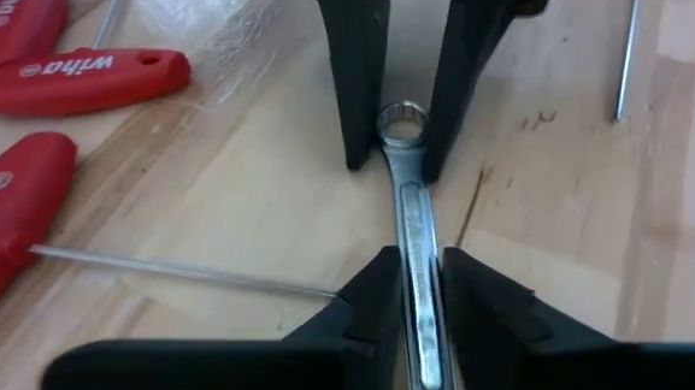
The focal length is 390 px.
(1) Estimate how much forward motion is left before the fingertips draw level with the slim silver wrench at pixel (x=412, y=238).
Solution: 8 mm
